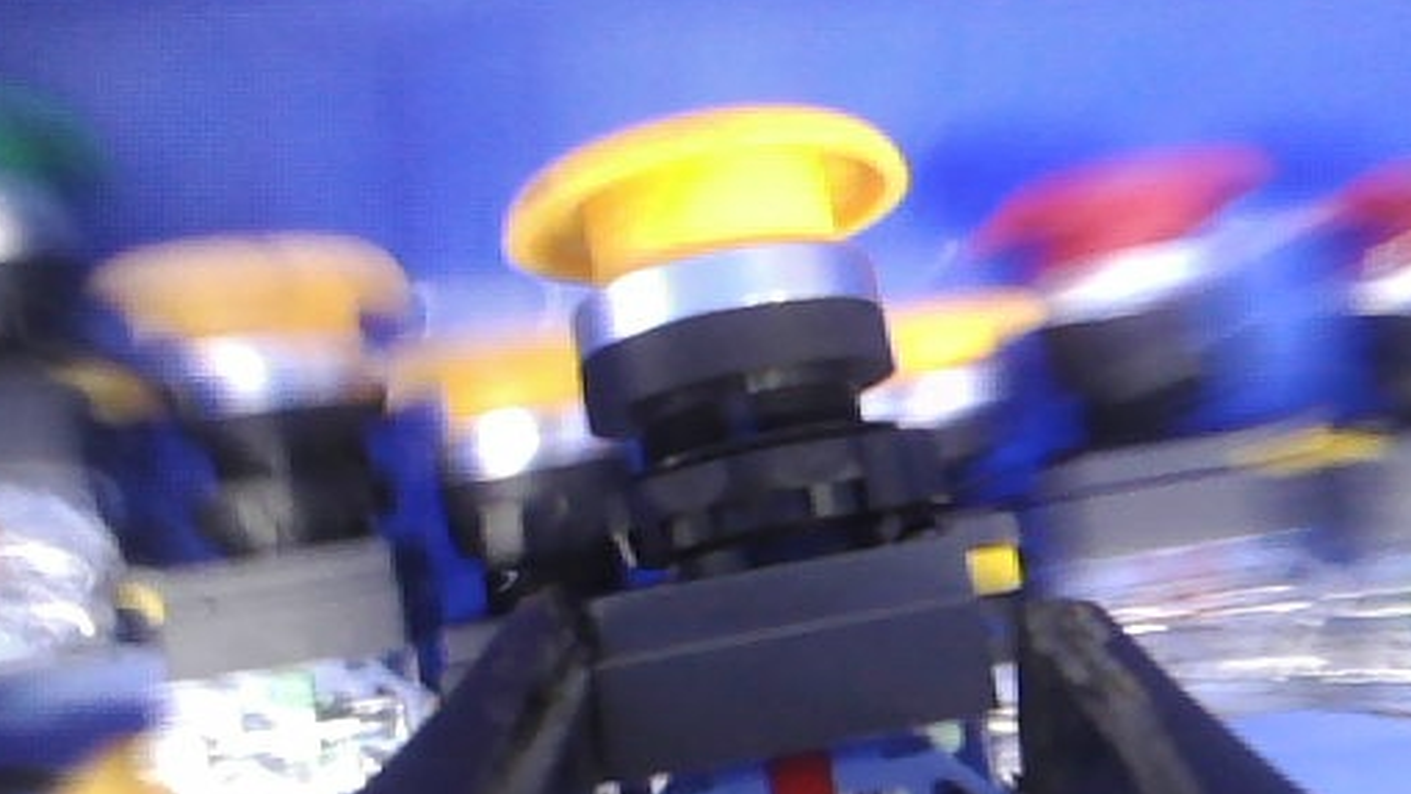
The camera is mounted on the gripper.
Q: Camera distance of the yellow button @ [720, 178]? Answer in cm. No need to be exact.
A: I'd say 11 centimeters.
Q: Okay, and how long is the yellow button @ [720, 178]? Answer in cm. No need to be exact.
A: 3 centimeters or so.
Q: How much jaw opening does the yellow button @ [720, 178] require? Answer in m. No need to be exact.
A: 0.01 meters, roughly.
